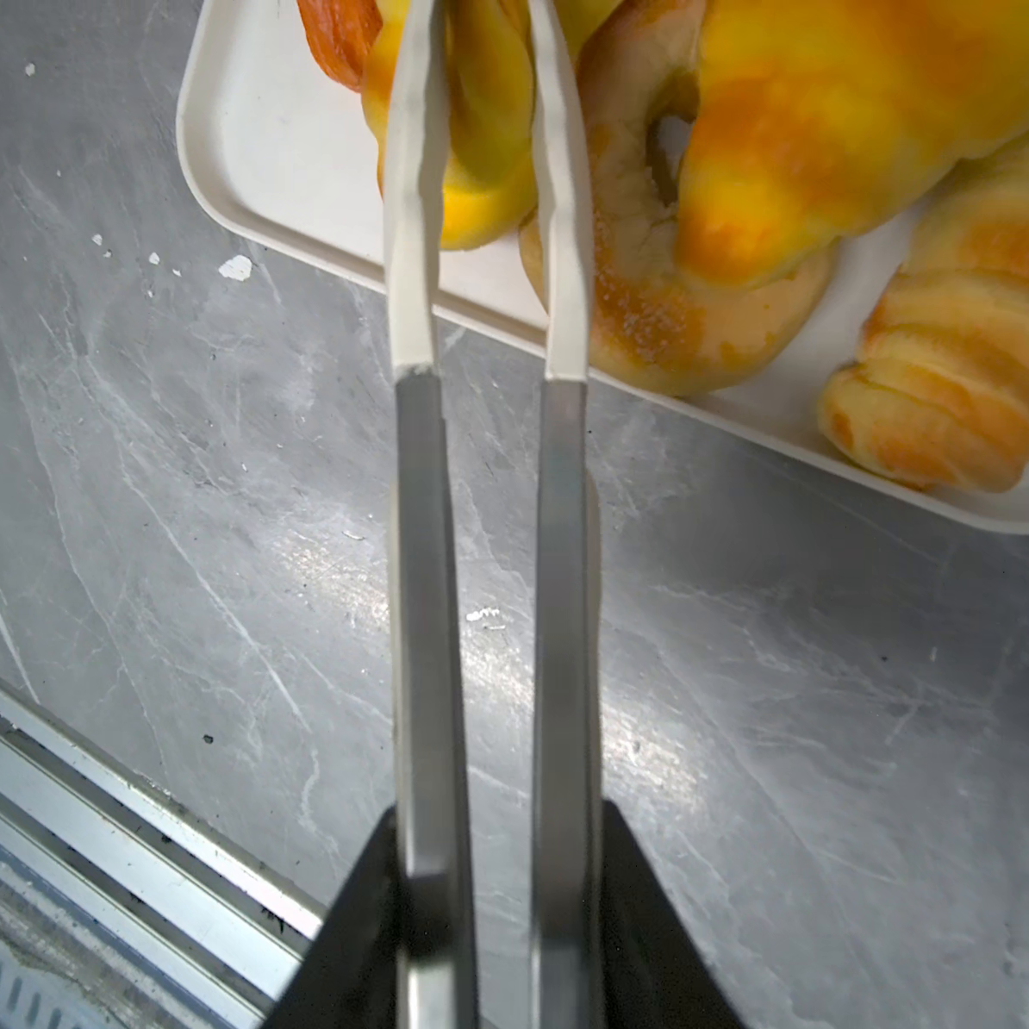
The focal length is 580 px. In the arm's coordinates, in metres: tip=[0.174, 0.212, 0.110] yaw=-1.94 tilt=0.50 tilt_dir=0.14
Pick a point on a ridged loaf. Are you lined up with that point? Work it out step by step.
Ridged loaf: at (1028, 296)
Going straight down, the gripper lands at: (490, 830)
Error right in the image: about 0.106 m
Error up in the image: about 0.091 m
Image right, in the arm's axes = (cos(yaw), sin(yaw)) = (cos(-1.94), sin(-1.94)) = (-0.361, -0.933)
Image up, in the arm's axes = (-sin(yaw), cos(yaw)) = (0.933, -0.361)
Move = error right * image right + error up * image up = 0.106 * (-0.361, -0.933) + 0.091 * (0.933, -0.361) = (0.047, -0.132) m
New position = tip + move = (0.174, 0.212) + (0.047, -0.132) = (0.221, 0.080) m
Length of the move = sqrt(0.047^2 + (-0.132)^2) = 0.140 m
Lined up (within 0.02 m)? 0.140 >= 0.02, so no
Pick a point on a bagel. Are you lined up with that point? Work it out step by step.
Bagel: at (642, 296)
Going straight down, the gripper lands at: (490, 830)
Error right in the image: about 0.023 m
Error up in the image: about 0.096 m
Image right, in the arm's axes = (cos(yaw), sin(yaw)) = (cos(-1.94), sin(-1.94)) = (-0.361, -0.933)
Image up, in the arm's axes = (-sin(yaw), cos(yaw)) = (0.933, -0.361)
Move = error right * image right + error up * image up = 0.023 * (-0.361, -0.933) + 0.096 * (0.933, -0.361) = (0.081, -0.056) m
New position = tip + move = (0.174, 0.212) + (0.081, -0.056) = (0.255, 0.156) m
Length of the move = sqrt(0.081^2 + (-0.056)^2) = 0.098 m
Lined up (within 0.02 m)? 0.098 >= 0.02, so no
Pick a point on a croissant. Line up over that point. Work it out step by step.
Croissant: at (886, 117)
Going straight down, the gripper lands at: (490, 830)
Error right in the image: about 0.064 m
Error up in the image: about 0.113 m
Image right, in the arm's axes = (cos(yaw), sin(yaw)) = (cos(-1.94), sin(-1.94)) = (-0.361, -0.933)
Image up, in the arm's axes = (-sin(yaw), cos(yaw)) = (0.933, -0.361)
Move = error right * image right + error up * image up = 0.064 * (-0.361, -0.933) + 0.113 * (0.933, -0.361) = (0.082, -0.101) m
New position = tip + move = (0.174, 0.212) + (0.082, -0.101) = (0.256, 0.111) m
Length of the move = sqrt(0.082^2 + (-0.101)^2) = 0.130 m
Lined up already (within 0.02 m)? 0.130 >= 0.02, so no
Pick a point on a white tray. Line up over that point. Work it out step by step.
White tray: at (258, 134)
Going straight down, the gripper lands at: (490, 830)
Error right in the image: about -0.108 m
Error up in the image: about 0.168 m
Image right, in the arm's axes = (cos(yaw), sin(yaw)) = (cos(-1.94), sin(-1.94)) = (-0.361, -0.933)
Image up, in the arm's axes = (-sin(yaw), cos(yaw)) = (0.933, -0.361)
Move = error right * image right + error up * image up = -0.108 * (-0.361, -0.933) + 0.168 * (0.933, -0.361) = (0.196, 0.040) m
New position = tip + move = (0.174, 0.212) + (0.196, 0.040) = (0.370, 0.252) m
Length of the move = sqrt(0.196^2 + 0.040^2) = 0.200 m
Lined up already (within 0.02 m)? 0.200 >= 0.02, so no
